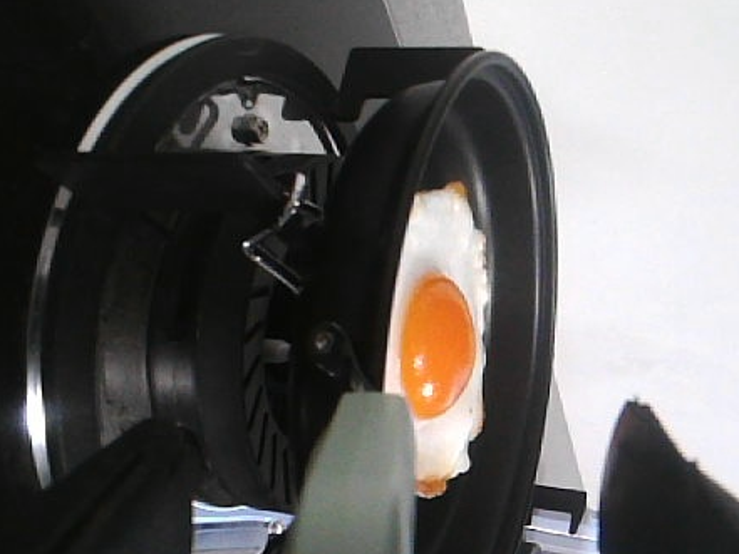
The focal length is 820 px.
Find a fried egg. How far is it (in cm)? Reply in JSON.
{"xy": [436, 350], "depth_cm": 22.5}
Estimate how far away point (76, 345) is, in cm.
18.5
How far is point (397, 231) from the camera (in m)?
0.169
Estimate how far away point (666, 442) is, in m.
0.102
